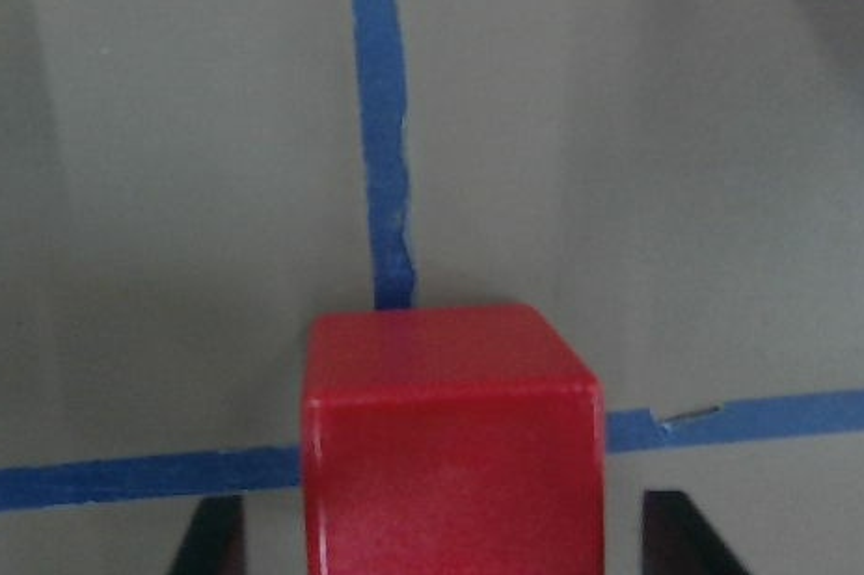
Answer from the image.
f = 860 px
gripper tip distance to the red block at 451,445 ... 2.9 centimeters
